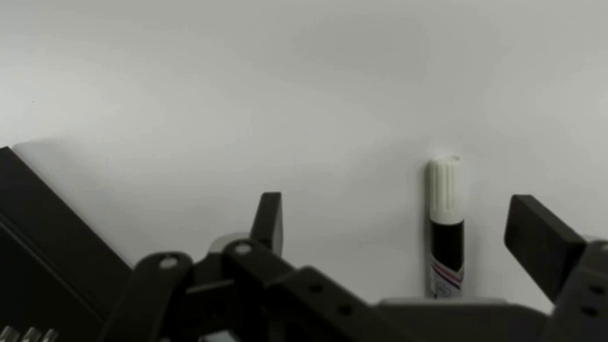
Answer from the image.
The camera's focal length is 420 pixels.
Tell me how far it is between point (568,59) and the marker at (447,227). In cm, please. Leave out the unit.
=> 8.7
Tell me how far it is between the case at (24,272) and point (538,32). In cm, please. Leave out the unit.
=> 24.2
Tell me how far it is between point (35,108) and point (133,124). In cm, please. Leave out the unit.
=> 4.7
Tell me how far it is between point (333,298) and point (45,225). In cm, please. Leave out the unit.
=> 16.3
